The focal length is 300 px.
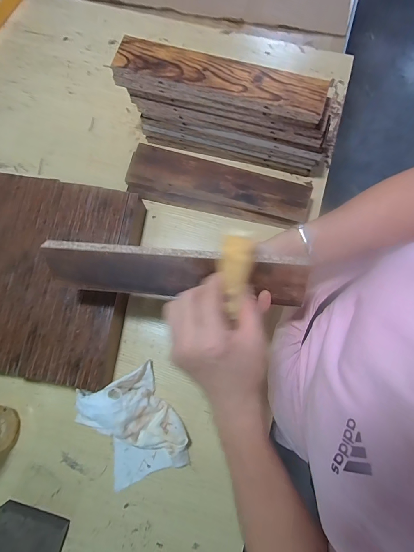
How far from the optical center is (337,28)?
25.47 inches

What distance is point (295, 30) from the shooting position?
0.653 meters

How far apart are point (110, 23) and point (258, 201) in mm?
535

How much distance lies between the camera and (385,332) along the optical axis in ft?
0.815

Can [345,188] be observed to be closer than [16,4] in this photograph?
No

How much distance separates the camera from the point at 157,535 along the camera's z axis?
448 mm

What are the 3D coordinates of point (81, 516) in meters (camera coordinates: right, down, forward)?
(-0.182, 0.349, 0.442)

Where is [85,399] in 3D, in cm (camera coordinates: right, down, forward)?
(-17.3, 17.6, 43.2)

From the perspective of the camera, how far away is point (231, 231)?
54.6 cm

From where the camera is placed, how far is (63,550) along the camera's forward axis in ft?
1.427

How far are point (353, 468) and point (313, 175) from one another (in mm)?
476

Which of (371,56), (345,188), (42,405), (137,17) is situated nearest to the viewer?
(42,405)

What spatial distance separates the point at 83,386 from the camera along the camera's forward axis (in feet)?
1.454

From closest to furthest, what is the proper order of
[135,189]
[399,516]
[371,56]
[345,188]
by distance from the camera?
[399,516]
[135,189]
[345,188]
[371,56]

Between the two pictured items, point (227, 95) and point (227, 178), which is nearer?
point (227, 95)

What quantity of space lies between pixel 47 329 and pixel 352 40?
212.9cm

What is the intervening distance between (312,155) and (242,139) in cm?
11.8

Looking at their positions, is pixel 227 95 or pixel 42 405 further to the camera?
pixel 42 405

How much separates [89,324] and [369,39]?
2.162 metres

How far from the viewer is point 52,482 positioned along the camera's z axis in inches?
18.03

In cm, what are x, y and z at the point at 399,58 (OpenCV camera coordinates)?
(107.7, -121.8, 170.3)

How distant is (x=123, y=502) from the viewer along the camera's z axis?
0.450 m

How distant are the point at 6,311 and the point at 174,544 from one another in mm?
423
